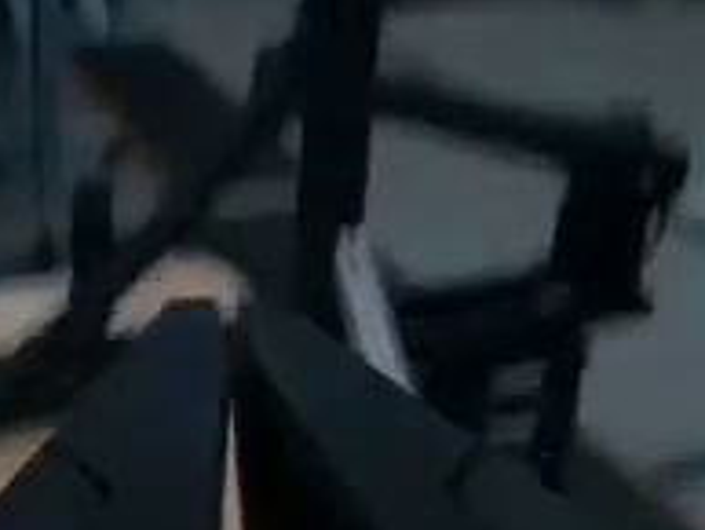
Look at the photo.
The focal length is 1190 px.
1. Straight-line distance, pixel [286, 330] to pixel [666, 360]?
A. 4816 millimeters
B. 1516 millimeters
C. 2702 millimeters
C
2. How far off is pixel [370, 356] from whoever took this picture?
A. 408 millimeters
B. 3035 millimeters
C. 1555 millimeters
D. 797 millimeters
D
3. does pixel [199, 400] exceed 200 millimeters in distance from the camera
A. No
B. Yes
A
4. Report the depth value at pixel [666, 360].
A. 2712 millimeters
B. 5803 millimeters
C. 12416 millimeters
A
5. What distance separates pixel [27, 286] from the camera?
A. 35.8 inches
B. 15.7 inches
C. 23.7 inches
A
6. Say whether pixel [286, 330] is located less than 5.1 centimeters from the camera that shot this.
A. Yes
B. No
B
